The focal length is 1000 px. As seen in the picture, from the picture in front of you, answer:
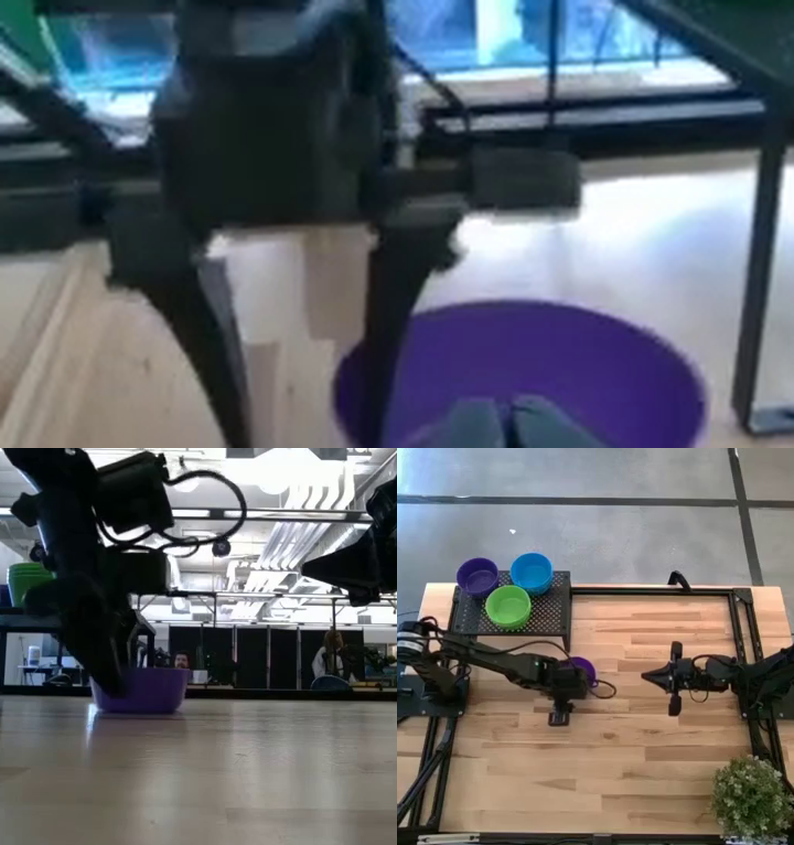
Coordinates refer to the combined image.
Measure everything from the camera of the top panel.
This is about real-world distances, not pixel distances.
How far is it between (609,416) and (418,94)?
36.4 cm

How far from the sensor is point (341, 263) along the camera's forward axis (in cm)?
52.1

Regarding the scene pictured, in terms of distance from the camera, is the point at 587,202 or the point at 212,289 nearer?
the point at 212,289

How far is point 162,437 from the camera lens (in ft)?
1.266

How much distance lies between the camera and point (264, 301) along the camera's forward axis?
488 millimetres

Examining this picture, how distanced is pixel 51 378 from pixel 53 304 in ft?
0.236

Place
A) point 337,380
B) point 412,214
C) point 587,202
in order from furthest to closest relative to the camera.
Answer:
point 587,202
point 337,380
point 412,214

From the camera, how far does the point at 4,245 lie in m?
0.299

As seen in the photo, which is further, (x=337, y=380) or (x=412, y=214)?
(x=337, y=380)

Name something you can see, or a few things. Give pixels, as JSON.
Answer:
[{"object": "purple mini bowl", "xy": [535, 390]}]

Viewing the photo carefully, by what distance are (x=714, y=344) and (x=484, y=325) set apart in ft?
0.381

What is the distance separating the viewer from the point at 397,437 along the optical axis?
0.361m

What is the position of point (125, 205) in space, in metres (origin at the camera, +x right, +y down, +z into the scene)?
(-0.083, -0.005, 0.310)

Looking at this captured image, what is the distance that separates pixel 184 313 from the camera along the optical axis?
310mm

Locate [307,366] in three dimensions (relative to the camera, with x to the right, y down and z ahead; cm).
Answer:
(-3.8, 6.2, 43.1)

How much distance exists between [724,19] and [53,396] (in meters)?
0.313

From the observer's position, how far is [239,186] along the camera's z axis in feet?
0.847

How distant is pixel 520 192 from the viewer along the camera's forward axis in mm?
299
